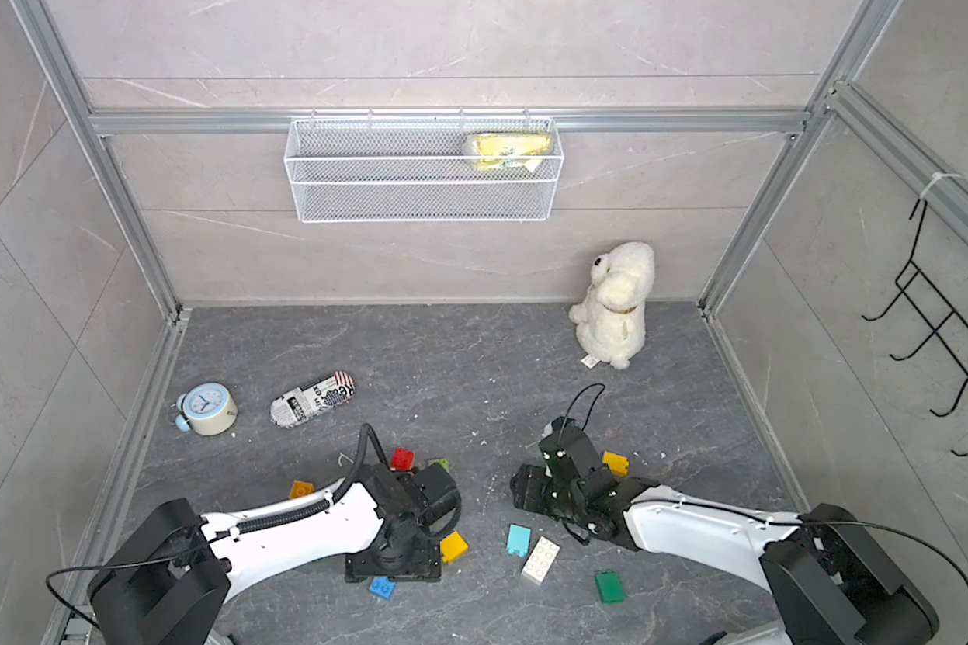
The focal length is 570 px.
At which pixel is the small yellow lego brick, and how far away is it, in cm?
(618, 464), 97.8 cm
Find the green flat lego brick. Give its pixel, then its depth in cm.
(609, 584), 84.4 cm
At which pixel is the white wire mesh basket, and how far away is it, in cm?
(463, 168), 91.8 cm
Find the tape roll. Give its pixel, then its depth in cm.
(209, 410), 101.0 cm
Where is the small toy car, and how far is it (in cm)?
(299, 405), 102.6 cm
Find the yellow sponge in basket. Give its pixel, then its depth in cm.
(498, 150), 86.4 cm
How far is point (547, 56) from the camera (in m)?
0.87
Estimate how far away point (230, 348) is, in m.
1.16
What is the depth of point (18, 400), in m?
0.80
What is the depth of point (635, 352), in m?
1.11
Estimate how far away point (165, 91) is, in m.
0.91
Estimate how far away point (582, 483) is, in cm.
70.7
